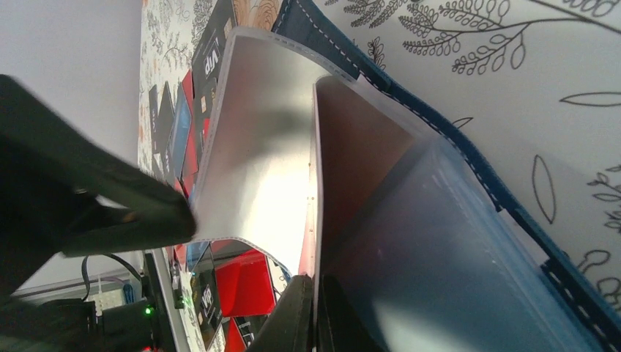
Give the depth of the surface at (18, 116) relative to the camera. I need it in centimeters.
Close to 9.2 centimeters.

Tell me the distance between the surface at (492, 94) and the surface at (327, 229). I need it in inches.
2.8 inches or so.

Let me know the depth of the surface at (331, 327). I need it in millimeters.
The depth is 62 millimeters.

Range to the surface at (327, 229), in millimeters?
That's 121 millimeters.

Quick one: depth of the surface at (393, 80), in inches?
Approximately 3.7 inches.

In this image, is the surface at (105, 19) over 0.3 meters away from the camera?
yes

